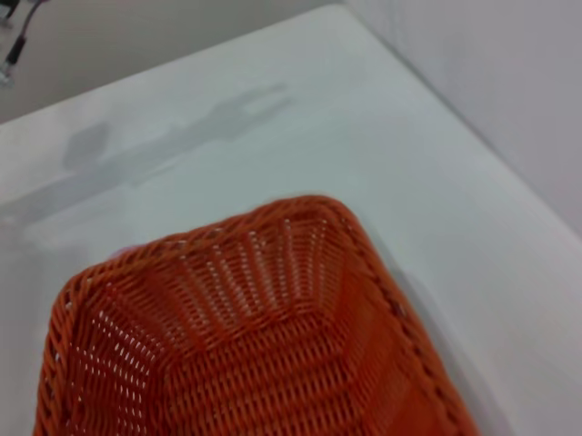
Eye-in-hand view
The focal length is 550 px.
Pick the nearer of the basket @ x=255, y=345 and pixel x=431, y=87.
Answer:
the basket @ x=255, y=345
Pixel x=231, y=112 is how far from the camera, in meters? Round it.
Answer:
0.62 m
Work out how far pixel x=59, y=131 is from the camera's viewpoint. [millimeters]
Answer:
671 mm
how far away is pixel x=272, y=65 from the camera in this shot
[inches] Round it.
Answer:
27 in
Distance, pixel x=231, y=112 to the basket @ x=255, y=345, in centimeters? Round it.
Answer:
31 cm
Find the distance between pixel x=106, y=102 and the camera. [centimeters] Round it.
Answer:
70 cm
